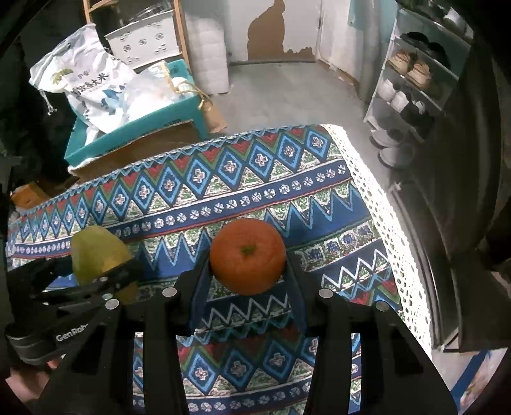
Could you tell me whether the orange @ <247, 255> would fit into a gap 1.7 centimetres wide?
No
what's the real distance the shoe rack @ <382, 117> to the orange @ <247, 255>
Give it in cm.
107.1 centimetres
So how far away from us is the shoe rack @ <382, 117> in this picture (cm)?
75.7 centimetres
